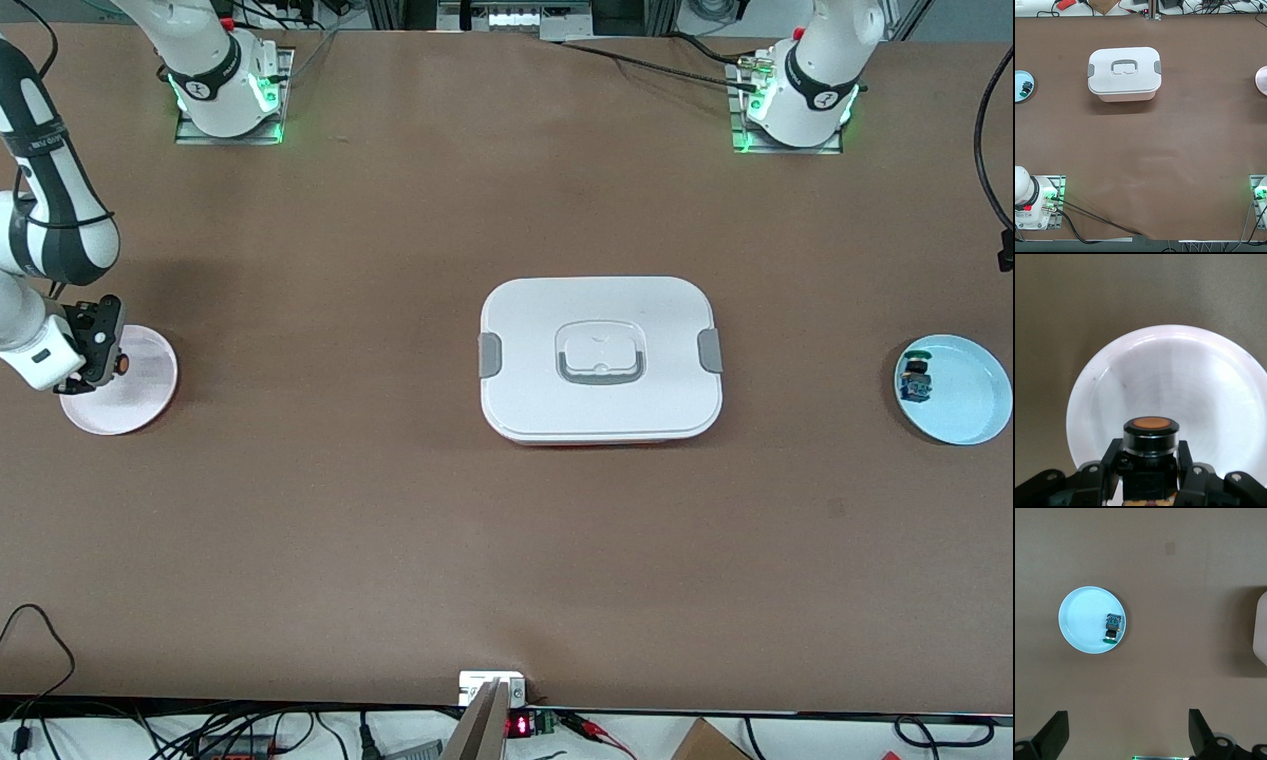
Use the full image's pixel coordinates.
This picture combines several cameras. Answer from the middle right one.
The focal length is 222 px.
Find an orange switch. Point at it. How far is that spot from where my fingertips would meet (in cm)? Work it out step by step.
Where the fingertips would meet: at (1151, 453), depth ≈ 16.4 cm
Orange switch: at (1151, 442), depth ≈ 13.1 cm
Forward = object depth - fingertip depth = 13.1 - 16.4 = -3.3 cm
Right of the fingertips ≈ 0.2 cm
Down from the fingertips ≈ -1.8 cm
Total distance = √(forward² + right² + down²) = √((-3.3)² + 0.2² + (-1.8)²) = 3.8 cm
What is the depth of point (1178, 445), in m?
0.142
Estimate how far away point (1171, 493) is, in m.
0.130
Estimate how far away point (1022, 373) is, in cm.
20.7
